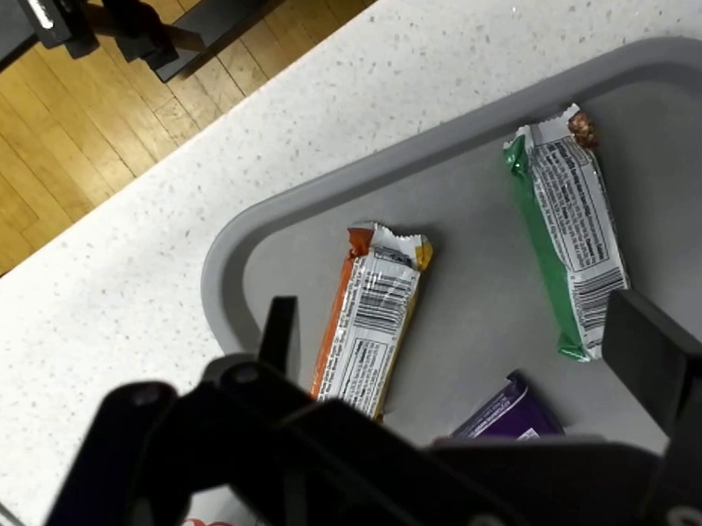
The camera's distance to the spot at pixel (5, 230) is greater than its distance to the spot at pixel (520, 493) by 1157 millimetres.
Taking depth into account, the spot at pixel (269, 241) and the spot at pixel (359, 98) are 92 millimetres apart.
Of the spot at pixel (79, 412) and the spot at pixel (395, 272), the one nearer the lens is the spot at pixel (395, 272).
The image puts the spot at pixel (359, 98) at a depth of 295 millimetres.
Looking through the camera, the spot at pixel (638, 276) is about 320 millimetres away.
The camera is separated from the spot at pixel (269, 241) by 319 millimetres.
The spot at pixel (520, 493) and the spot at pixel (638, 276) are 272 millimetres apart.
